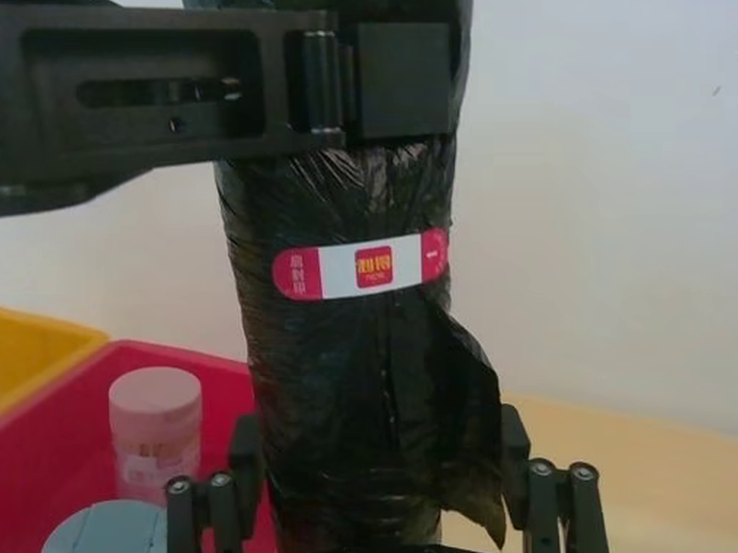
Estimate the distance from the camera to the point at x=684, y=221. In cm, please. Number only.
39
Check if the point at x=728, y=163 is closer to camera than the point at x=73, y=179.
No
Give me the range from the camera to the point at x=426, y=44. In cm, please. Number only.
11
